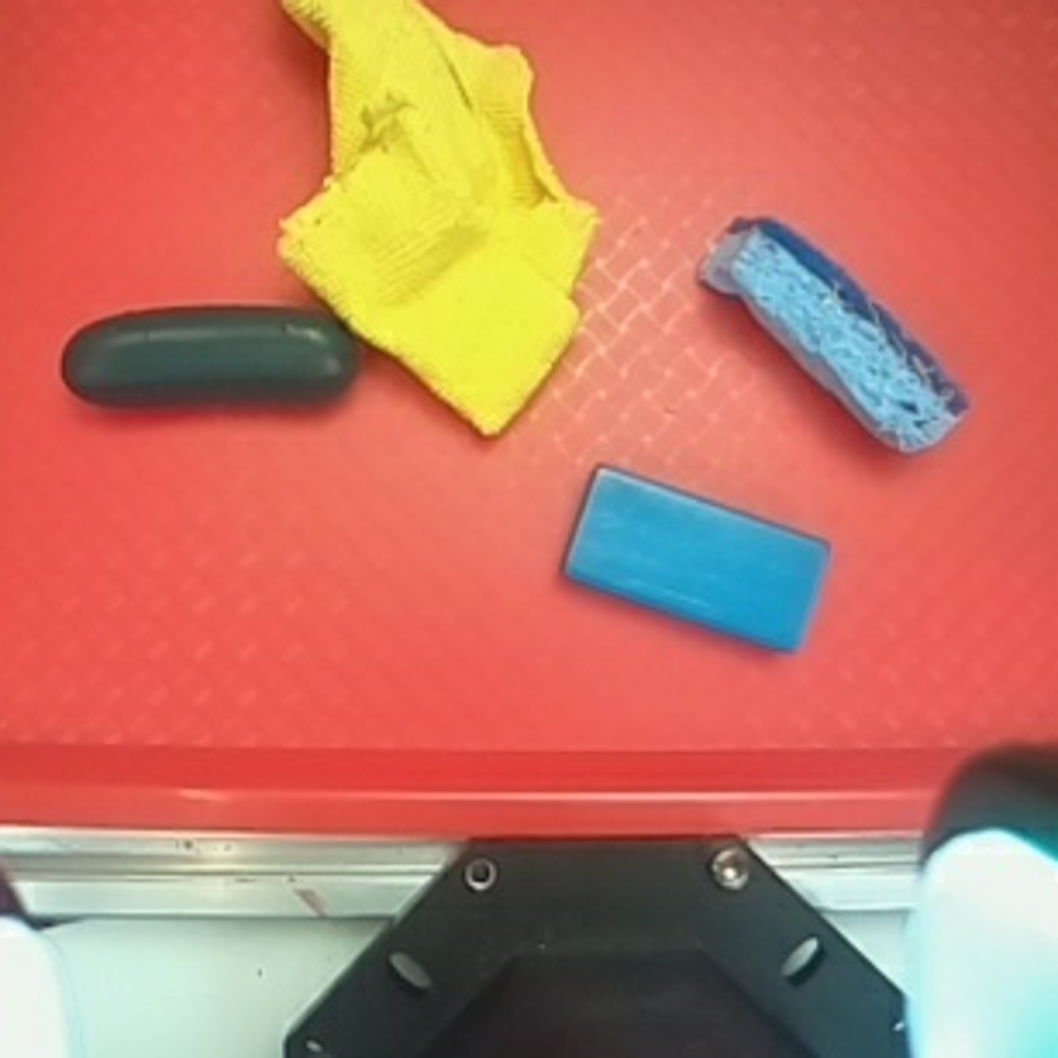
Input: Give the depth of the flat bright blue block relative to the camera.
Output: 11.0 in
Input: Planning a pinch grasp on the plastic pickle: how wide is it?
Output: 1.0 in
Input: Next: overall length of the flat bright blue block.
Output: 2.5 in
Input: how far the crumpled yellow cloth at (x=425, y=191) from the red tray at (x=74, y=649)
Output: 5.7 in
Input: I'm curious how wide the flat bright blue block is.
Output: 1.2 in
